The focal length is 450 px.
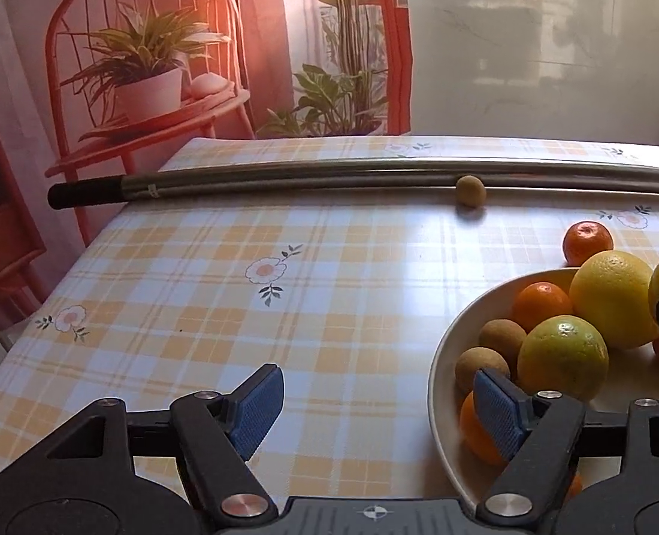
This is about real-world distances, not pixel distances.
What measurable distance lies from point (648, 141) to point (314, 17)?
1.257 meters

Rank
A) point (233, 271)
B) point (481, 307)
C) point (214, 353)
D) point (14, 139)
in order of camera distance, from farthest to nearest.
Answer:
1. point (14, 139)
2. point (233, 271)
3. point (214, 353)
4. point (481, 307)

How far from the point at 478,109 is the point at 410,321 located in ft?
4.290

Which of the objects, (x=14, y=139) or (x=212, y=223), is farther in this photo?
(x=14, y=139)

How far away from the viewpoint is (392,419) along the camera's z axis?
22.3 centimetres

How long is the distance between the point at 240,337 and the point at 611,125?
1.557 metres

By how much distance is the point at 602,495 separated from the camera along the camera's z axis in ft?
0.176

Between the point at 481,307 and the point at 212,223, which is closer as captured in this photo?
the point at 481,307

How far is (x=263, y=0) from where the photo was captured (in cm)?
82.6

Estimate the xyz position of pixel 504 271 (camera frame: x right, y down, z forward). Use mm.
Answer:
(124, 3, 302)

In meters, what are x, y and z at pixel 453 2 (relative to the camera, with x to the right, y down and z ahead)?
(0.363, -0.819, 1.168)

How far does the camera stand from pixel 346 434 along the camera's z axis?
0.219 m

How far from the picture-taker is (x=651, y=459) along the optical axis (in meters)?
0.059

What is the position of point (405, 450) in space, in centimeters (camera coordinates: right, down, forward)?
(3.6, 9.1, 20.7)

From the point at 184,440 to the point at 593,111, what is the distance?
163.3 cm

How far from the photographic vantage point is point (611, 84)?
3.976ft

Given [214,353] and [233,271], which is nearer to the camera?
[214,353]

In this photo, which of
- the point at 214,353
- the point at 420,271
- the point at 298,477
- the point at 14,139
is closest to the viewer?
the point at 298,477

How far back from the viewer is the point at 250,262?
0.346 metres

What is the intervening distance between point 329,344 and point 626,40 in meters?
1.515

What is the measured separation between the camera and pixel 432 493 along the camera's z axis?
0.186m

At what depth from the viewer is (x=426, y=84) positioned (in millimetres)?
1344

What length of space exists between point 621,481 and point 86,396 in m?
0.290
